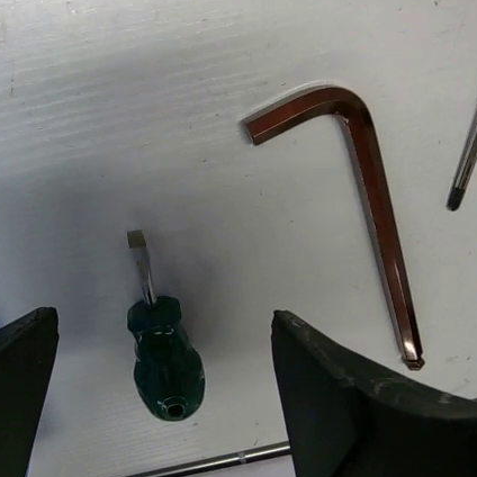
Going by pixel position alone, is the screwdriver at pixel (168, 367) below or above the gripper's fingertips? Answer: below
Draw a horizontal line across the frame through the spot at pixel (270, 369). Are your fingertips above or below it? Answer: above
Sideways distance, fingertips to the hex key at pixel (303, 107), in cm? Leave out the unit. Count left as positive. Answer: -5.2
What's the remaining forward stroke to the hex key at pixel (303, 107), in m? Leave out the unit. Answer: 0.073
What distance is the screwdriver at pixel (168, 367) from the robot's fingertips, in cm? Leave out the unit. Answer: 5.5
